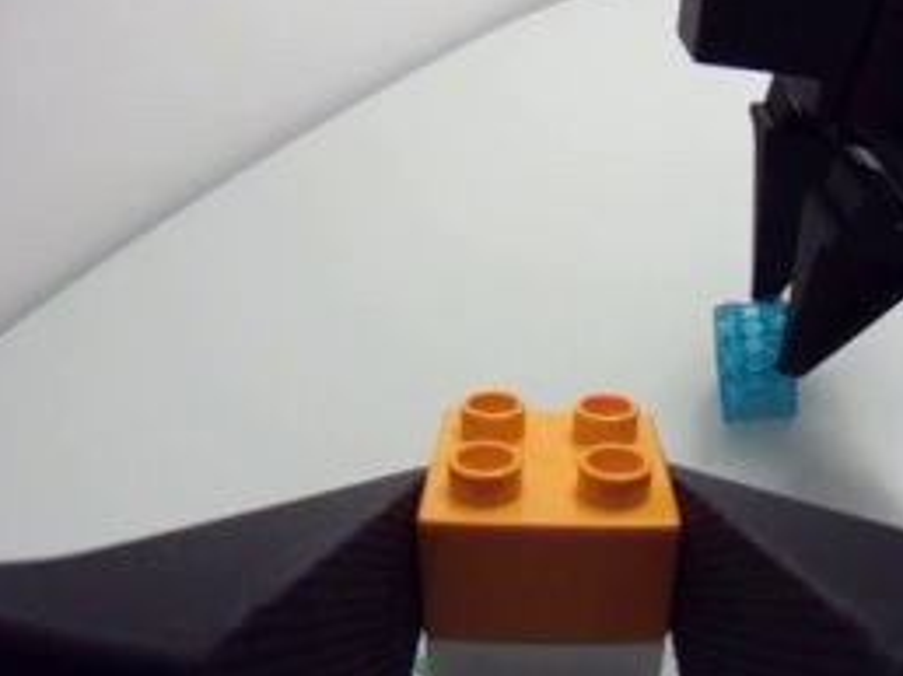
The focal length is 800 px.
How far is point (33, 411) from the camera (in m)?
0.452
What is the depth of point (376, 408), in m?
0.385
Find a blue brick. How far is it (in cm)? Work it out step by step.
Pixel: (757, 359)
Edges: (750, 304), (759, 423)
Size in pixels = √((759 − 750)² + (423 − 304)²) = 119 px
True size ≈ 4.9 cm
Distance from the camera = focal length × true size ÷ size in pixels = 800 × 4.9 ÷ 119 = 32.9 cm
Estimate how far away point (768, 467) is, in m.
0.299
